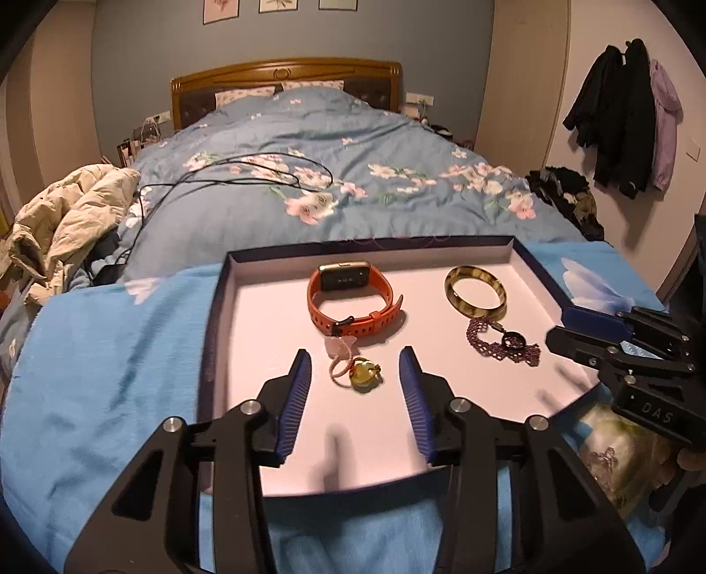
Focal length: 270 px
Does the small gold trinket surpass 0.3 inches in width? (yes/no)
yes
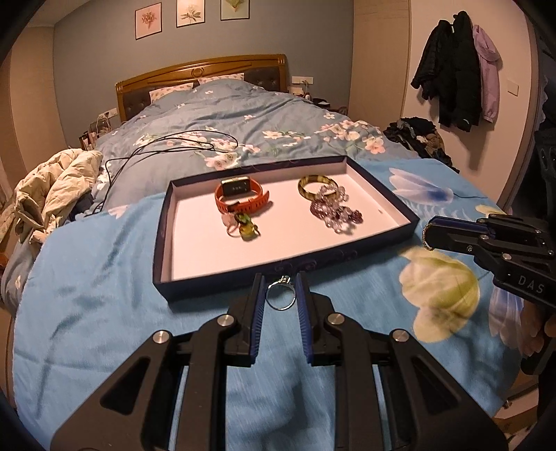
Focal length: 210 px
Does the orange-strapped smartwatch surpass 1 inch in width? (yes/no)
yes
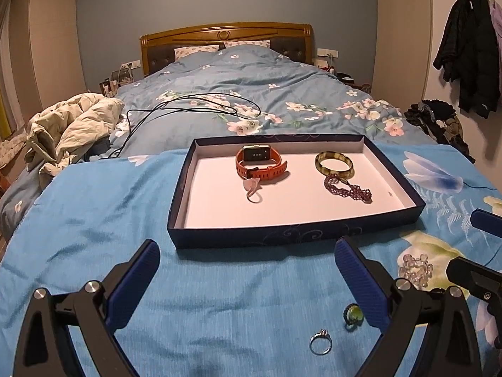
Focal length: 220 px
Does the orange watch surpass 7 inches in width? (yes/no)
no
